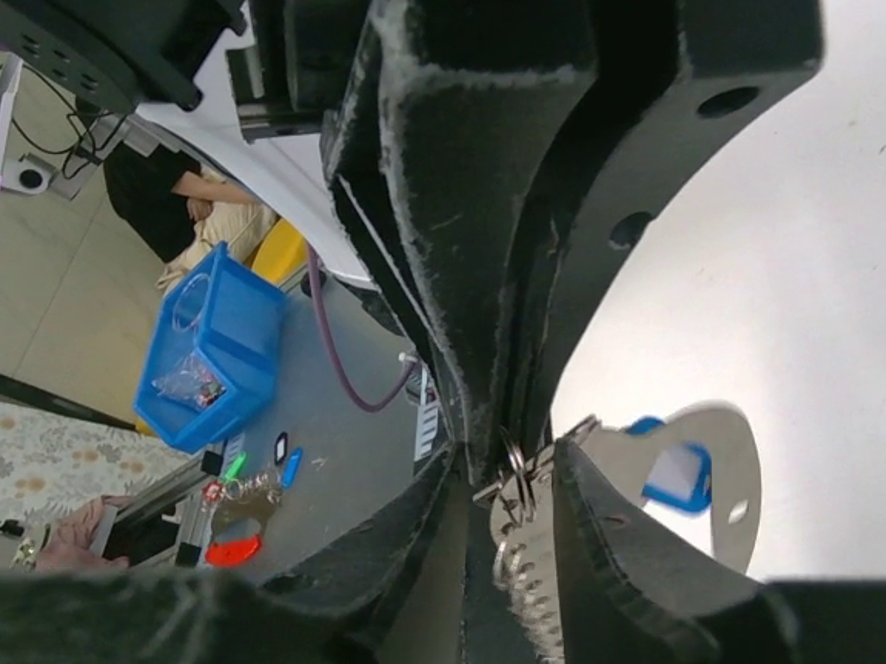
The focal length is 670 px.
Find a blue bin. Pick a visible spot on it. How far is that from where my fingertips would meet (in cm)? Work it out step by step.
Where the fingertips would meet: pixel (509, 455), depth ~ 14.9 cm
Blue bin: pixel (211, 362), depth ~ 78.5 cm
Forward = object depth - fingertip depth = 78.5 - 14.9 = 63.6 cm
Right of the fingertips ~ -35.8 cm
Down from the fingertips ~ -3.3 cm
Total distance = sqrt(forward**2 + right**2 + down**2) = sqrt(63.6**2 + (-35.8)**2 + (-3.3)**2) = 73.1 cm
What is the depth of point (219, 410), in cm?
81.9
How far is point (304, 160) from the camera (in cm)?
42.8
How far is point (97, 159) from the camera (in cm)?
77.2
